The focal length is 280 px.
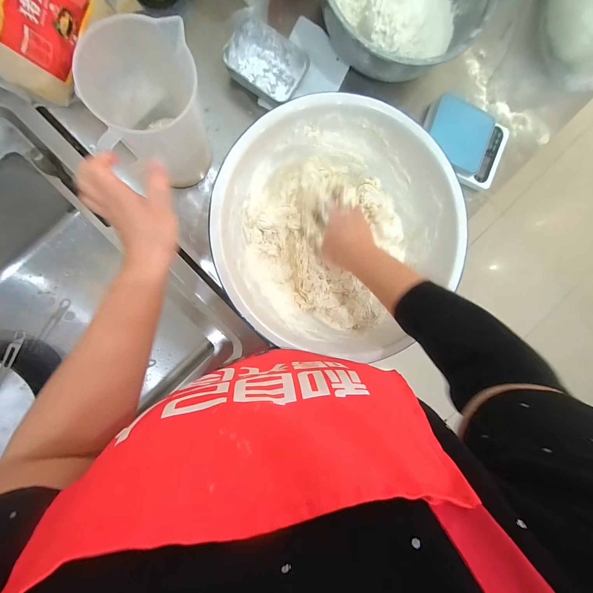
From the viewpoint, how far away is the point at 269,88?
539mm

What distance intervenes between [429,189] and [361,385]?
40.9 centimetres

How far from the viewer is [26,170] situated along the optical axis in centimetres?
59.3

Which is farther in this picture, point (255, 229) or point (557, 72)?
point (557, 72)

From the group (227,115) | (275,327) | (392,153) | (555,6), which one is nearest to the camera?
(275,327)

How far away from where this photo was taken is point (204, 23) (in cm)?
54.7

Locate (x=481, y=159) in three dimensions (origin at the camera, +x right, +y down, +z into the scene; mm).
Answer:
(382, -283, 581)

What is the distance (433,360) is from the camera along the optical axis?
0.363 metres

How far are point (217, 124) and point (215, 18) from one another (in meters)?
0.215

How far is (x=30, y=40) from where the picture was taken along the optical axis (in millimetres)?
398

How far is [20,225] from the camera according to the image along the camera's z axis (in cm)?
68.3

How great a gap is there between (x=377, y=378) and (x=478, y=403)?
0.109 m

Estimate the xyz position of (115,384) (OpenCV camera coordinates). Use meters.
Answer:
(-0.183, 0.089, 0.286)

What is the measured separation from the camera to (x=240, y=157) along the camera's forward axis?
402mm

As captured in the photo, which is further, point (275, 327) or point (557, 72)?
point (557, 72)

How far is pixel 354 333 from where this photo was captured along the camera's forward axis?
1.629ft

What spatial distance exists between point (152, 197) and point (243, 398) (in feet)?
0.753

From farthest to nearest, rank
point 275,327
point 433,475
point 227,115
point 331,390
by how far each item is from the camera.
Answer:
point 227,115, point 275,327, point 331,390, point 433,475

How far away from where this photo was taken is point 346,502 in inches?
5.49

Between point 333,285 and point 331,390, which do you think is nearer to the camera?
point 331,390

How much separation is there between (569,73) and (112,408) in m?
1.032

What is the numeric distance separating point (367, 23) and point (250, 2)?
0.742 ft

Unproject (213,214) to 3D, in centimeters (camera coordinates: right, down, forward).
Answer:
(-11.6, -11.6, 39.7)
